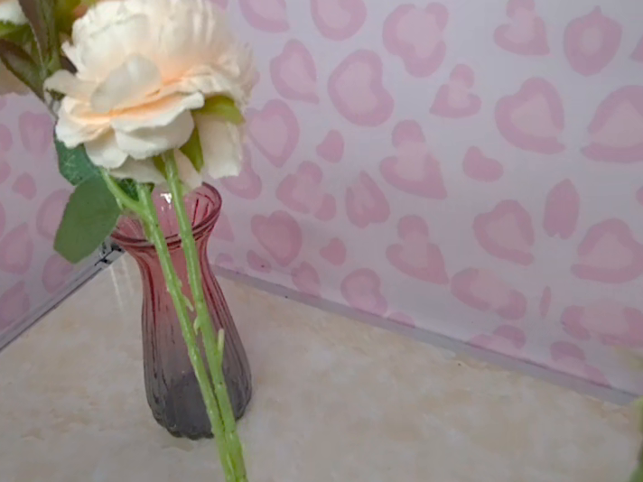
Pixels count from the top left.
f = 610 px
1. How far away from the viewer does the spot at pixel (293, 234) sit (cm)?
73.6
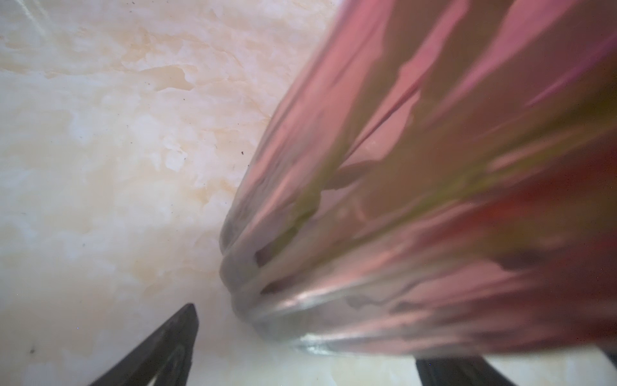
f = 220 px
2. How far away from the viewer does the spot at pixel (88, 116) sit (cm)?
16.1
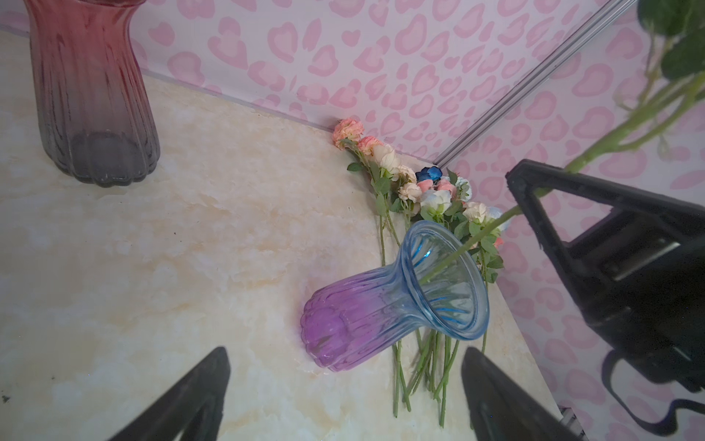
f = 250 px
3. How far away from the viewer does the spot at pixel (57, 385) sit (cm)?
21.2
